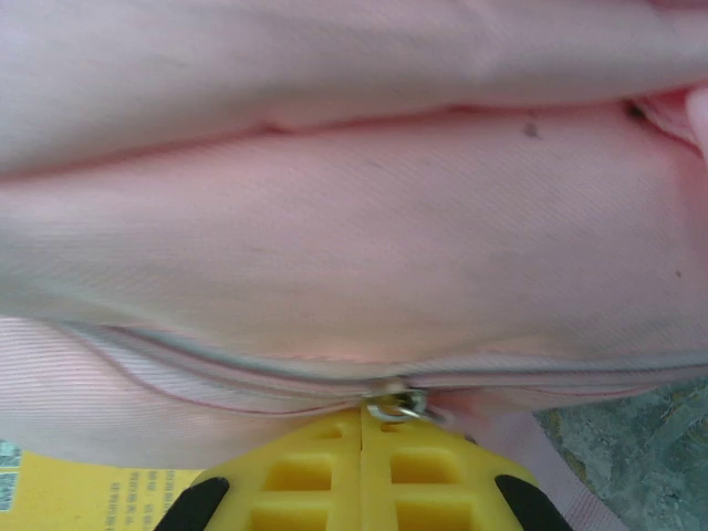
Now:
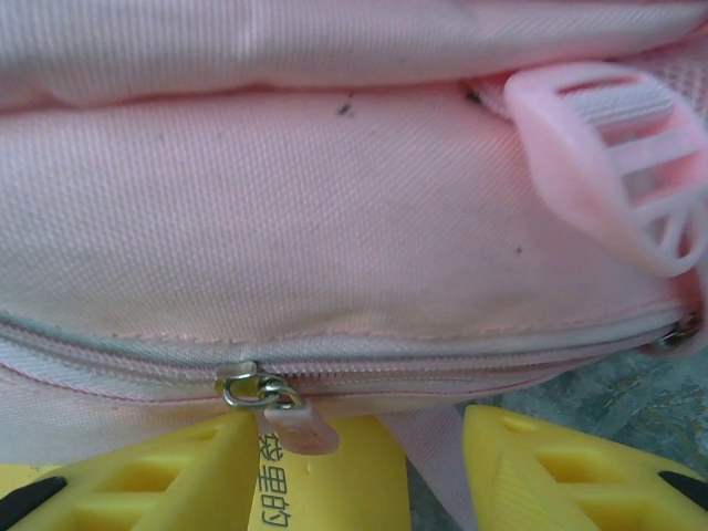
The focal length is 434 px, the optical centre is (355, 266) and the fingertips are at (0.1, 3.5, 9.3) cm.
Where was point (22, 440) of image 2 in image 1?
[142, 449]
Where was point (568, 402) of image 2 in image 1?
[623, 411]
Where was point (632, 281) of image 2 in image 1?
out of view
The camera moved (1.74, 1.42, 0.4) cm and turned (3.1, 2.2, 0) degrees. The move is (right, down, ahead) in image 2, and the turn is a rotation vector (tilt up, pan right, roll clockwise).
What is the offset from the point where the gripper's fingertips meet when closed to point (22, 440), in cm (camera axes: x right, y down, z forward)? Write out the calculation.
Match in image 1: (142, 449)
Lens distortion: small
Without the rotation = (142, 449) rotated by (-3.1, -2.2, 0) degrees = (115, 481)
Shift in x = 115 − 22 = 93 px
Pixels from centre = 115 − 355 = -240 px
Depth = (focal length × move right − pixels from centre × move ahead) ÷ shift = (434 × 1.74 − (-240) × 0.4) ÷ 93 = (755.16 − (-96)) ÷ 93 = 851.16 ÷ 93 = 9.2 cm
Right of the camera = (x − centre x) × depth ÷ focal length = (22 − 355) × 9.2 ÷ 434 = -7.1 cm
Down from the camera = (y − centre y) × depth ÷ focal length = (440 − 266) × 9.2 ÷ 434 = 3.7 cm
Offset = (right, down, depth) − fingertips = (-7.1, 3.7, 9.2) − (0.1, 3.5, 9.3) = (-7.2, 0.2, -0.1) cm
Between the fingers? no
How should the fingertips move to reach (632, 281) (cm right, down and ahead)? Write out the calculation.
Match in image 1: out of view, so can't triangulate
Estimated depth ≈ 8.2 cm
Right of the camera = (x − centre x) × depth ÷ focal length = (632 − 355) × 8.2 ÷ 434 = 5.2 cm
Down from the camera = (y − centre y) × depth ÷ focal length = (281 − 266) × 8.2 ÷ 434 = 0.3 cm
Offset = (right, down, depth) − fingertips = (5.2, 0.3, 8.2) − (0.1, 3.5, 9.3) = (5.1, -3.2, -1.1) cm
Between the fingers? no
